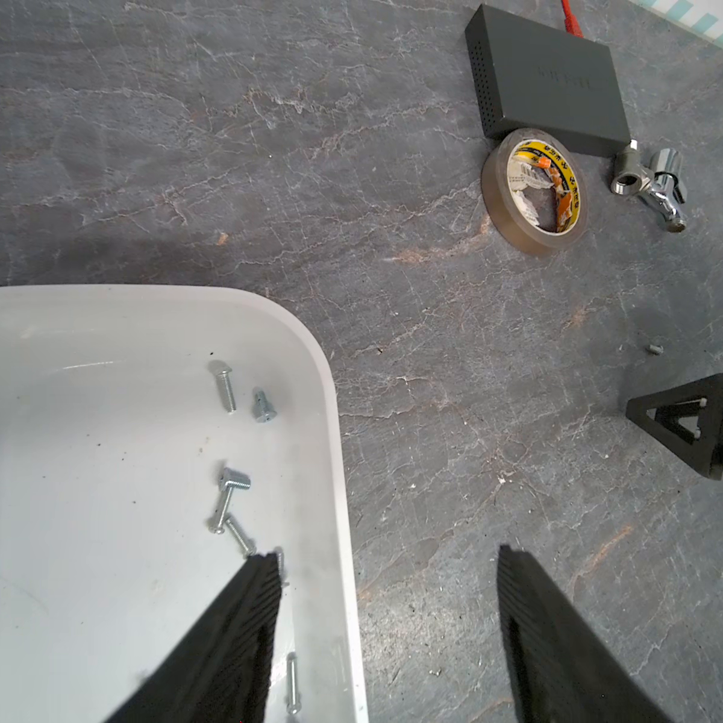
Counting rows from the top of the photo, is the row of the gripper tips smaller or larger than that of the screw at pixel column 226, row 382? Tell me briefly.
The row number is larger for the gripper tips.

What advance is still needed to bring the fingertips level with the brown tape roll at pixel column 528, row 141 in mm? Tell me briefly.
Estimated 310 mm.

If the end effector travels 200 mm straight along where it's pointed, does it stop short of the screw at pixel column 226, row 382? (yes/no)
no

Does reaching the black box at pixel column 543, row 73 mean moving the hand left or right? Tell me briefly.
My answer: right.

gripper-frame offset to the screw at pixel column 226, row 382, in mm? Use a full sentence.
Shift 86 mm to the left, 27 mm down and 130 mm forward.

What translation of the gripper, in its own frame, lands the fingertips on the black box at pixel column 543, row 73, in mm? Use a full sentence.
Move 141 mm to the right, 132 mm up and 353 mm forward.

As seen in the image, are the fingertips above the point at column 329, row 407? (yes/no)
No.

